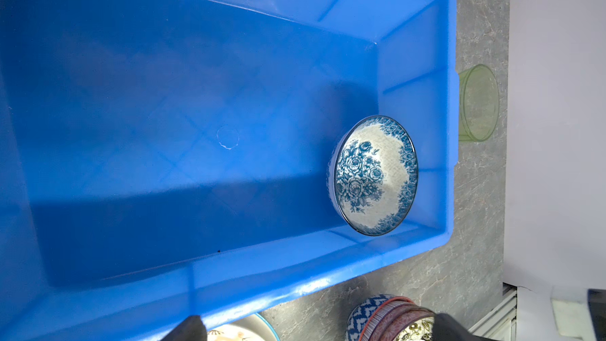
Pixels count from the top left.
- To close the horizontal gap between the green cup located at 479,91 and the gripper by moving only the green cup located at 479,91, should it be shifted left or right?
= left
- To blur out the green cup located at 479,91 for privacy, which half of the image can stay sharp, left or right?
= left
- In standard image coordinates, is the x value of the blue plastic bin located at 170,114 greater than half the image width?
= no
